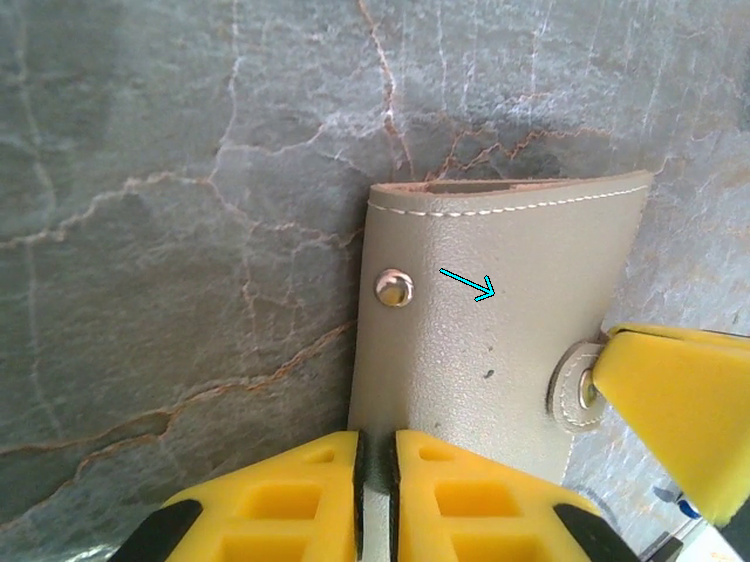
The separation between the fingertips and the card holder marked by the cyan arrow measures 4.0 centimeters.
